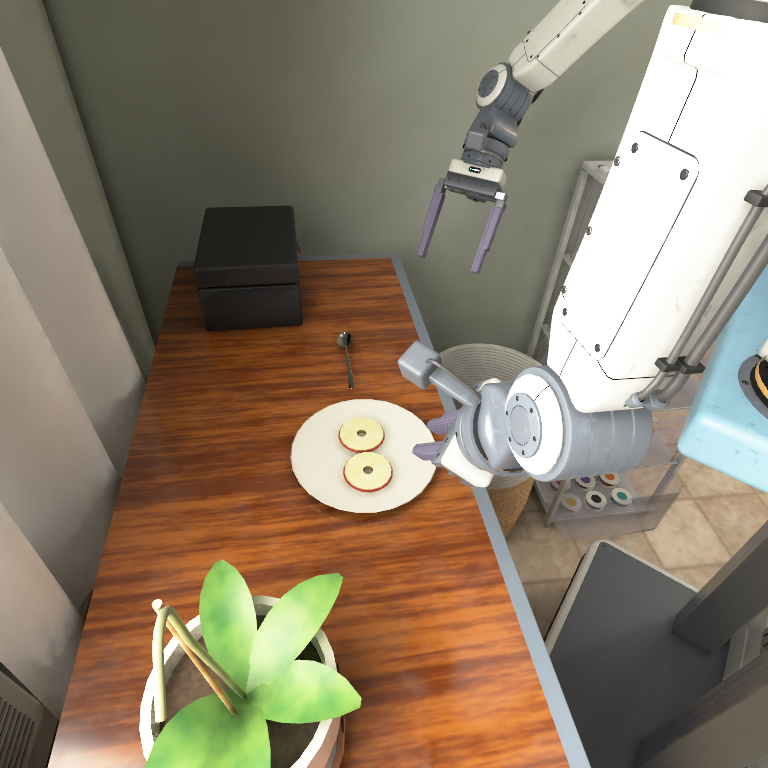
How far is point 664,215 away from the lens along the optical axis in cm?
20.3

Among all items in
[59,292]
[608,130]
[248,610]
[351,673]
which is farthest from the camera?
[608,130]

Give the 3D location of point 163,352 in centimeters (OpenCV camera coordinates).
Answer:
(-36.8, -5.3, 85.8)

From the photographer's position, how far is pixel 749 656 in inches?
39.38

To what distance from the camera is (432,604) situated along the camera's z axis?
1.844 feet

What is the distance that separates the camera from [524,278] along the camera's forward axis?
4.707ft

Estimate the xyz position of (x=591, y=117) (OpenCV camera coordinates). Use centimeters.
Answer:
(47.1, -60.4, 116.6)

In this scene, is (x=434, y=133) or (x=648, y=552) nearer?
(x=434, y=133)

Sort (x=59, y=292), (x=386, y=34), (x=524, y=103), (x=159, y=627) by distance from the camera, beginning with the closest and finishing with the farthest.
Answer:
(x=159, y=627), (x=59, y=292), (x=524, y=103), (x=386, y=34)

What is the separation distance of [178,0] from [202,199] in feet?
1.180

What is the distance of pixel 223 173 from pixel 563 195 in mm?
815

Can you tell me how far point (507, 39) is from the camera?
3.395ft

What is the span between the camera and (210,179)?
112.2 cm

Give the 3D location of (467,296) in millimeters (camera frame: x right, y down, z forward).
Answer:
(234, -246, 1444)

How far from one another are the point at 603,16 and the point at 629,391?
0.610 meters

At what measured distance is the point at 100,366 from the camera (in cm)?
74.3

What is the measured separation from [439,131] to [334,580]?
102.8cm

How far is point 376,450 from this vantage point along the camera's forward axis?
0.714 meters

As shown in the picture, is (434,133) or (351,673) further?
(434,133)

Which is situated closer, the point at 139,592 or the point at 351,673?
the point at 351,673

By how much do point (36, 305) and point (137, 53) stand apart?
1.991ft

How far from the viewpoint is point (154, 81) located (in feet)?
3.232

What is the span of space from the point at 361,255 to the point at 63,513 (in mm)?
748
